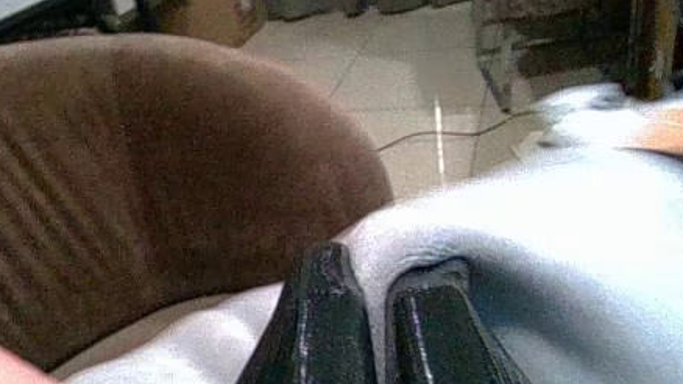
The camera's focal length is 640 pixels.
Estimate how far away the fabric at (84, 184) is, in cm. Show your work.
True span ~ 36.6 cm
Edges: (48, 41), (121, 326)
Span in pixels = sqrt((121 - 48)**2 + (326 - 41)**2) = 294 px
Depth = focal length * true span / span in pixels = 640 * 36.6 / 294 = 79.7 cm
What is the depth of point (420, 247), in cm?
9.0
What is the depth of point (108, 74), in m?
0.774
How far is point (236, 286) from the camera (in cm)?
80.1
